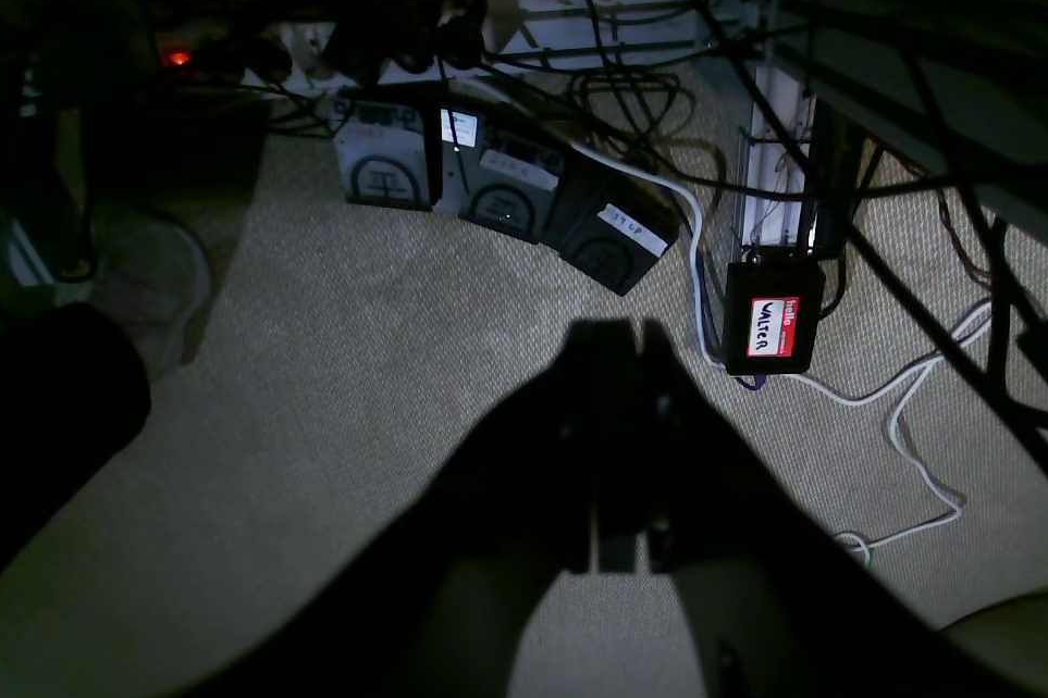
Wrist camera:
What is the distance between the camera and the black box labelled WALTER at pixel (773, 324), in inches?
around 26.5 in
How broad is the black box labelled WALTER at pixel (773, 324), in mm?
around 103 mm
